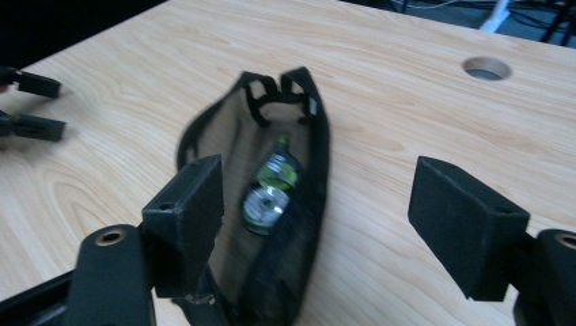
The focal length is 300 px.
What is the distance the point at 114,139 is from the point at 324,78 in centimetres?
24.7

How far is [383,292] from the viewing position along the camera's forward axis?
0.194 meters

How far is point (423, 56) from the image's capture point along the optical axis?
365 millimetres

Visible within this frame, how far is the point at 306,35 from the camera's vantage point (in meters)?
0.426

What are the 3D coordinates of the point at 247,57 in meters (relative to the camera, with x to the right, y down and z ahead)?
(-0.054, -0.144, 0.403)

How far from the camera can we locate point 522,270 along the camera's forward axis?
0.065m

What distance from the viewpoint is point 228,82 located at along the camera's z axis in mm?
369

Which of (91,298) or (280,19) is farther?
(280,19)

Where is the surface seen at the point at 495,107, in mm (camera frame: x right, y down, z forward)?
(208, -55, 294)

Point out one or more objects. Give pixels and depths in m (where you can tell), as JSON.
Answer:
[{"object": "pouch", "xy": [224, 144]}, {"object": "cylinder", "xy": [268, 194], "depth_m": 0.234}]

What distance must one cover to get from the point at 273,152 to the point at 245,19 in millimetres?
317

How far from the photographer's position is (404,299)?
7.46 inches

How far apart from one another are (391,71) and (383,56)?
35 mm

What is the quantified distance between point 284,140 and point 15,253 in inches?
9.58

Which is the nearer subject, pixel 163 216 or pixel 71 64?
pixel 163 216

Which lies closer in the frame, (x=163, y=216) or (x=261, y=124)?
(x=163, y=216)

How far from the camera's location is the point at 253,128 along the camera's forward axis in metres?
0.305

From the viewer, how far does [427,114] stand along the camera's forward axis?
0.975 ft
